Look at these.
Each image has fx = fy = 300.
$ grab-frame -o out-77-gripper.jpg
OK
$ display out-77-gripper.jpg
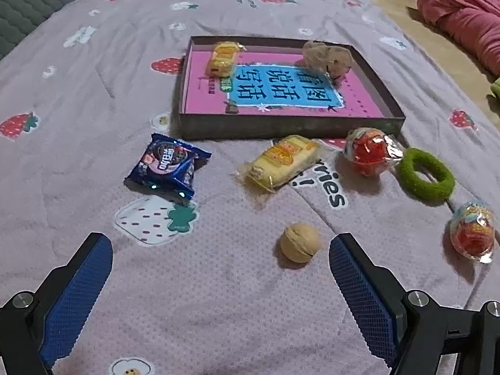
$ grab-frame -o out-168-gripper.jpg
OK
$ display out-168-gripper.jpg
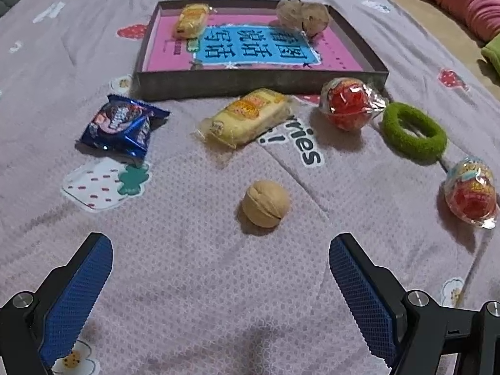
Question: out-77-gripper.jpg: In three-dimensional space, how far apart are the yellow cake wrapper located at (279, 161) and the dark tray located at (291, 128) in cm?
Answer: approximately 7.7 centimetres

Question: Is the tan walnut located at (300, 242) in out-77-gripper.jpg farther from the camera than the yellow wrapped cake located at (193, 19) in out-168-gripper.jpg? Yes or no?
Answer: no

